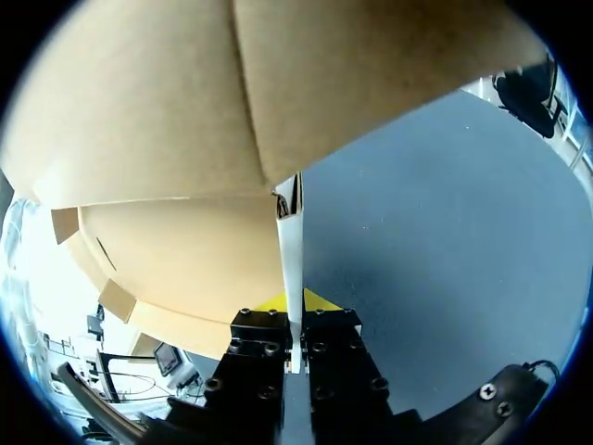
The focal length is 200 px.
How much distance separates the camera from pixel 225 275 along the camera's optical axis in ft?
0.386

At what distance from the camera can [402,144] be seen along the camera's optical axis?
22.6cm

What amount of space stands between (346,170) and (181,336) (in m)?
0.266

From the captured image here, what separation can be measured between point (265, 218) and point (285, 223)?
0.042 metres

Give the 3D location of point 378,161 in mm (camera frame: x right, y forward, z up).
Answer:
(104, 231, 80)

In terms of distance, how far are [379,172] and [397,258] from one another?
0.109 meters

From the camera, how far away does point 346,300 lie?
0.603 ft

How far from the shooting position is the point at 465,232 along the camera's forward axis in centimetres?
15.4

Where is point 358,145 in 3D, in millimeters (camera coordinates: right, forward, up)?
(85, 255, 111)

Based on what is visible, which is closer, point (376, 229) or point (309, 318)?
point (309, 318)

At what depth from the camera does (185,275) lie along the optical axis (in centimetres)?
12.3

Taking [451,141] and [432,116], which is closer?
[451,141]

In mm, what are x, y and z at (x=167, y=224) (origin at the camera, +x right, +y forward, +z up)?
(-81, 101, -1)

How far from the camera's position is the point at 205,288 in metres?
0.127

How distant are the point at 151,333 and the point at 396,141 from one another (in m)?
0.371

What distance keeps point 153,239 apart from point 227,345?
0.100 m

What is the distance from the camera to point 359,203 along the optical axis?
220 millimetres

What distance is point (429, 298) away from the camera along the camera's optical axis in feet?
0.491

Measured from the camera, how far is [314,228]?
0.231 meters

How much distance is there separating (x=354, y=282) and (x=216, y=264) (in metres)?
0.137

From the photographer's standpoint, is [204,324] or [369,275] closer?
[204,324]

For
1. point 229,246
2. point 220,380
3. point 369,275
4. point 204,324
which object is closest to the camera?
point 220,380

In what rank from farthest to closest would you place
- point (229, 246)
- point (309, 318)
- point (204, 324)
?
point (204, 324)
point (229, 246)
point (309, 318)
